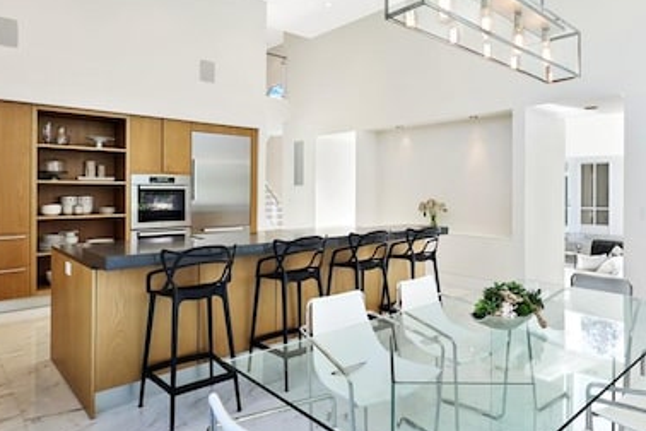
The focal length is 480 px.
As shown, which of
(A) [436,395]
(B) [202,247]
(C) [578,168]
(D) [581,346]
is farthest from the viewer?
(C) [578,168]

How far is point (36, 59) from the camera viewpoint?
209 inches

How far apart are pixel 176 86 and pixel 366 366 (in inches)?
200

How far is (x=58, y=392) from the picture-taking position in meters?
3.47

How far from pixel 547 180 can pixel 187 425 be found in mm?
4754

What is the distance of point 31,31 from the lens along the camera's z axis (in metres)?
5.26

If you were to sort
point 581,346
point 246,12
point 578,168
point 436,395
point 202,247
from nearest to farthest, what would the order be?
point 436,395 → point 581,346 → point 202,247 → point 246,12 → point 578,168

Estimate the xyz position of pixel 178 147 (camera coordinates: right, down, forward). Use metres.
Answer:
(-1.77, -0.87, 6.31)

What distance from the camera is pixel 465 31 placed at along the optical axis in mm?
2405

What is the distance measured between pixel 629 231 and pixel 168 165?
5.31m

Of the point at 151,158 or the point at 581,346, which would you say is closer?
the point at 581,346

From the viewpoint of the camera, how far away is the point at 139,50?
591 cm

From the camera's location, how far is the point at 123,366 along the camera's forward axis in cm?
322

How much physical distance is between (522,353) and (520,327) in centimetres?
32

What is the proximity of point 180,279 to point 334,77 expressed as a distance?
5612 mm

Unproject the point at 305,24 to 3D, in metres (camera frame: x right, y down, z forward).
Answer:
(-0.25, -3.13, 7.76)

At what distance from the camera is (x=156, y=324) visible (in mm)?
3297

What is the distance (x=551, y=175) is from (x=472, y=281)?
1.74 m

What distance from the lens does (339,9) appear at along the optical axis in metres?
6.97

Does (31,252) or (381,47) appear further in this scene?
(381,47)

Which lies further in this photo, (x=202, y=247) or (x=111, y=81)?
(x=111, y=81)

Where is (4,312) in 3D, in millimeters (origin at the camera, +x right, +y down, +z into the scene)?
(-3161, 952, 5389)

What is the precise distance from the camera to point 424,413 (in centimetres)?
159
